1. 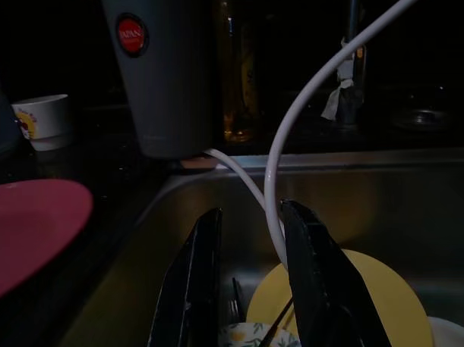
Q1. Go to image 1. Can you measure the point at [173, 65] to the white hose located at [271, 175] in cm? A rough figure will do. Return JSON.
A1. {"value_cm": 18}

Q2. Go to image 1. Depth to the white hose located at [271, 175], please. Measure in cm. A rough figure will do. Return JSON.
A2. {"value_cm": 28}

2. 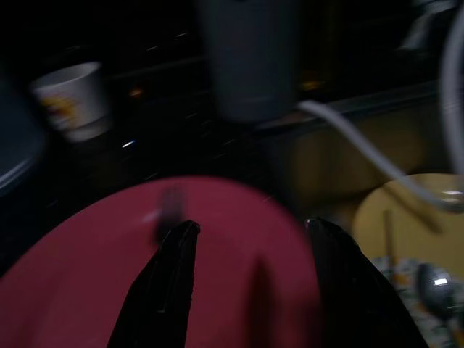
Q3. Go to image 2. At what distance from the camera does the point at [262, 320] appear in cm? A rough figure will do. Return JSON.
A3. {"value_cm": 17}

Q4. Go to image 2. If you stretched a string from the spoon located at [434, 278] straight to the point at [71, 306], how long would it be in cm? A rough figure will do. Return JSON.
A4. {"value_cm": 40}

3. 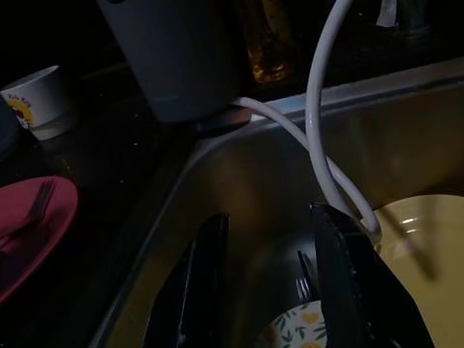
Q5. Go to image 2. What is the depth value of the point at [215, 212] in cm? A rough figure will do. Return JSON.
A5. {"value_cm": 24}

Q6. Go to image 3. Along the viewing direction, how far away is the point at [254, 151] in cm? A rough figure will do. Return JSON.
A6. {"value_cm": 41}

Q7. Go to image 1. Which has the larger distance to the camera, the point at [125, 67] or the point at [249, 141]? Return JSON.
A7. {"value": "point at [249, 141]"}

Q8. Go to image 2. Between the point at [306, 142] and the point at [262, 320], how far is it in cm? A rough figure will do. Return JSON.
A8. {"value_cm": 26}

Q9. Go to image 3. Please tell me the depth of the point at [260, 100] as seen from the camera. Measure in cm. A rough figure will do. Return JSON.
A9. {"value_cm": 42}

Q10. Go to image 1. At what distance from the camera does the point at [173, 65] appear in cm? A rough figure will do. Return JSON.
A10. {"value_cm": 36}

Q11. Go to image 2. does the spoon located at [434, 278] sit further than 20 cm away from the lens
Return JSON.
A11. {"value": true}

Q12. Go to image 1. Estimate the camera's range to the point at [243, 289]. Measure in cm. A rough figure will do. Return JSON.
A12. {"value_cm": 44}

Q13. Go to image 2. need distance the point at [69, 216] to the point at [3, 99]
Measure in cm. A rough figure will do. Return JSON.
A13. {"value_cm": 18}

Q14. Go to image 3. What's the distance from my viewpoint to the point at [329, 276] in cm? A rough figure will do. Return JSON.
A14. {"value_cm": 9}

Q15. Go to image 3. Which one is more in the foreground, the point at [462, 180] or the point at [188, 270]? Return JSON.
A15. {"value": "point at [188, 270]"}

